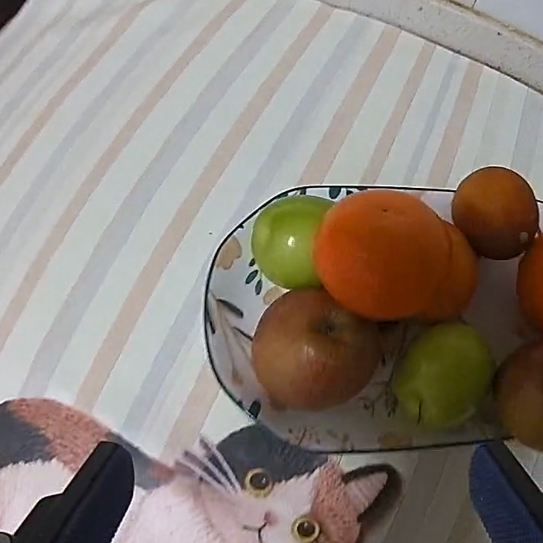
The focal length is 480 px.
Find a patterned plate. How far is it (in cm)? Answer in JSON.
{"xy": [370, 422], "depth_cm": 25.8}
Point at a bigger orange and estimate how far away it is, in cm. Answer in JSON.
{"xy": [379, 247], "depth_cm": 19.4}
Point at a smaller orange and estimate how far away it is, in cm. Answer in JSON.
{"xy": [460, 282], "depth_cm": 24.5}
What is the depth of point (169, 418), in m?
0.270
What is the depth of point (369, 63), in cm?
35.7
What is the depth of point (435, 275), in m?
0.204
